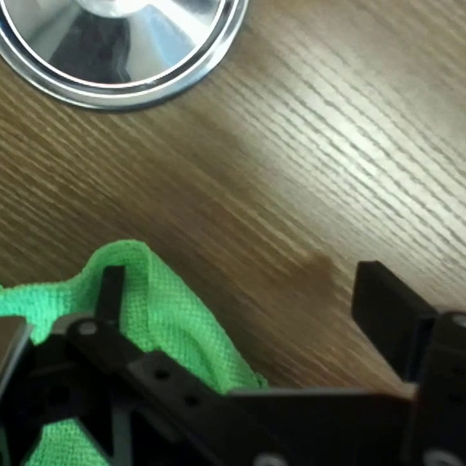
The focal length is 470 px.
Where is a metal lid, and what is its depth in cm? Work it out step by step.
Location: (110, 54)
Endpoints: (0, 55), (224, 55)
Size in the image = 224 - 0 = 224 px
Physical size ≈ 8.6 cm
Distance = focal length * physical size / size in the image = 470 * 8.6 / 224 = 18.0 cm
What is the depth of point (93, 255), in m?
0.195
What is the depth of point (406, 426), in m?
0.085
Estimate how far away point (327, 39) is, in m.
0.188
